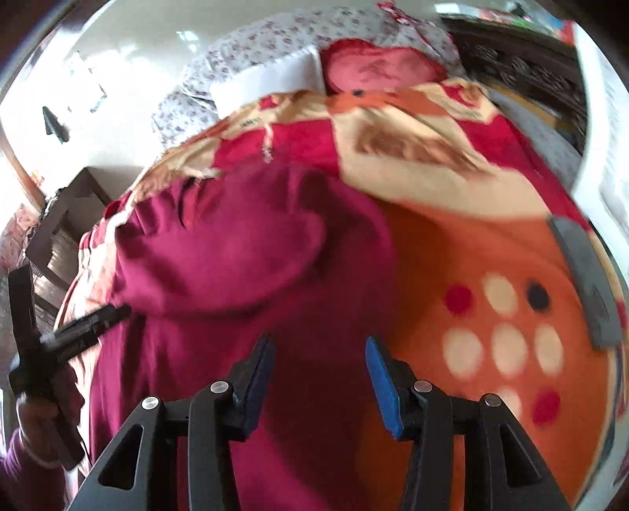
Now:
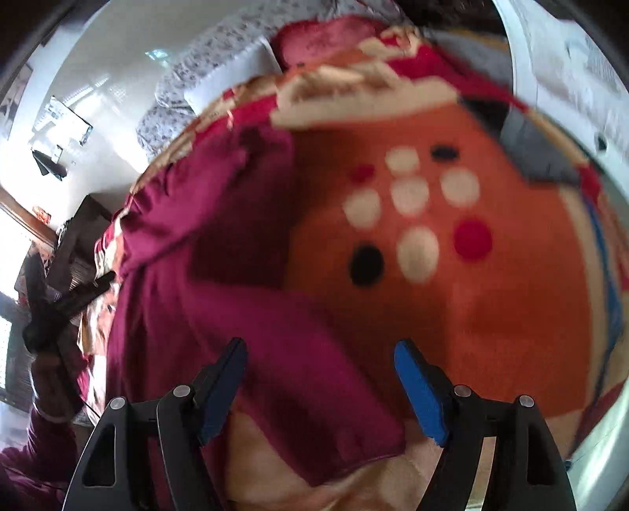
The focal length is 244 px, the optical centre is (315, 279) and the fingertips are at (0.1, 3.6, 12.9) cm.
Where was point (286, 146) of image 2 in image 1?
[379, 231]
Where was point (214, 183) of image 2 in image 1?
[263, 248]
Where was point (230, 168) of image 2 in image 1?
[292, 237]
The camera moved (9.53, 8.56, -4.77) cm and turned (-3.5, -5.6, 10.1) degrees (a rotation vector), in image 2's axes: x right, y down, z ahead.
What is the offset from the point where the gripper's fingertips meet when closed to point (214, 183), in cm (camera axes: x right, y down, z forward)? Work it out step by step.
Same point in image 1: (263, 248)
Lens distortion: too large to triangulate
Depth by eye ≈ 27.5 cm
Right of the camera ≈ -12.9 cm
Down from the camera ≈ -12.2 cm
From the fingertips = (right, down, depth) - fingertips = (-12.9, -12.2, 27.5) - (0.1, 3.6, 12.9) = (-13.0, -15.8, 14.6) cm
Between the fingers? no
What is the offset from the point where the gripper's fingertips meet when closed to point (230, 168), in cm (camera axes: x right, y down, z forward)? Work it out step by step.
Same point in image 1: (292, 237)
Lens distortion: too large to triangulate
Depth by eye ≈ 26.1 cm
Right of the camera ≈ -10.4 cm
Down from the camera ≈ -13.5 cm
From the fingertips = (right, down, depth) - fingertips = (-10.4, -13.5, 26.1) - (0.1, 3.6, 12.9) = (-10.5, -17.1, 13.2) cm
Between the fingers? no
